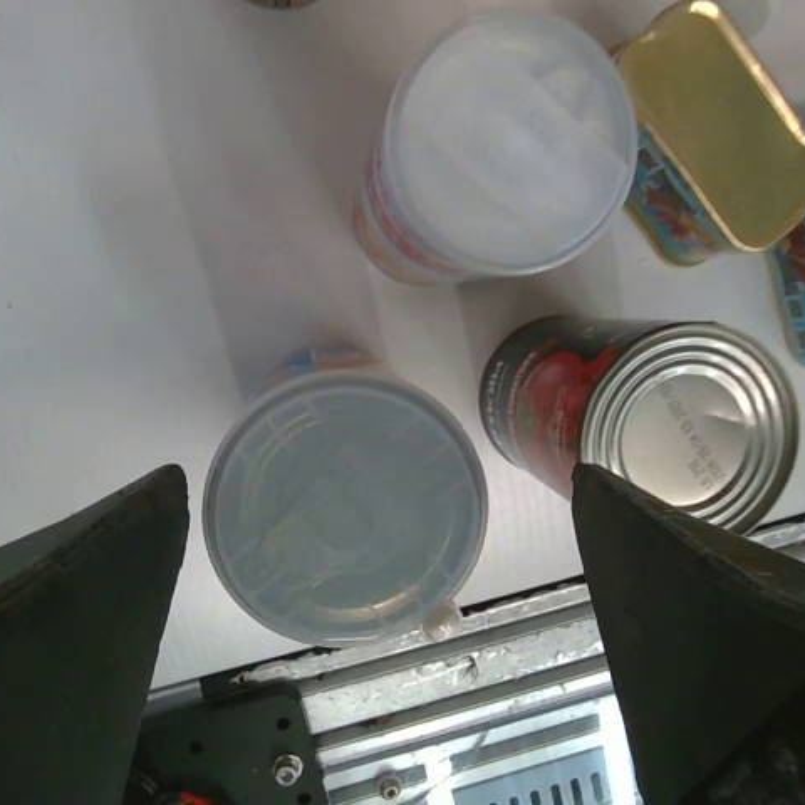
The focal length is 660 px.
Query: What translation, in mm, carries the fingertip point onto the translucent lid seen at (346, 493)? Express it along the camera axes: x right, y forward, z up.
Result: [-7, 2, -2]
